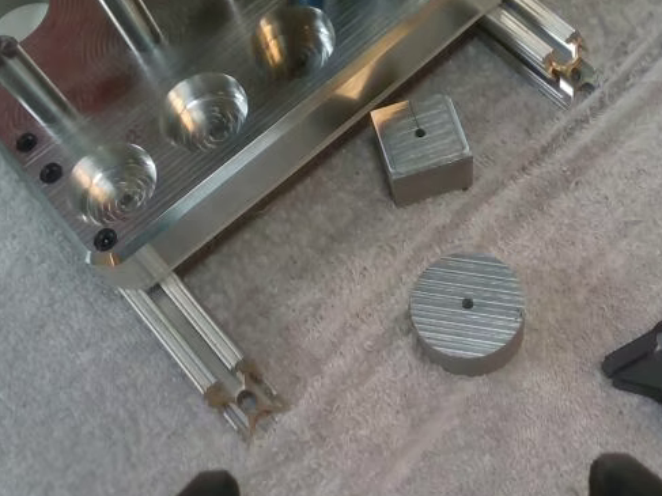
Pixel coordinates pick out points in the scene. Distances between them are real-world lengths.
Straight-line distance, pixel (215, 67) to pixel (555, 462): 235 mm.
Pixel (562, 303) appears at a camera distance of 374 mm.
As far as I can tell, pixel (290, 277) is 406 mm from the camera.
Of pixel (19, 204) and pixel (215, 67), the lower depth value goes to pixel (215, 67).
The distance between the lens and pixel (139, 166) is 380 mm.
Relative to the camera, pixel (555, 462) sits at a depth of 347 mm.
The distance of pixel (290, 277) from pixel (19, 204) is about 156 mm.
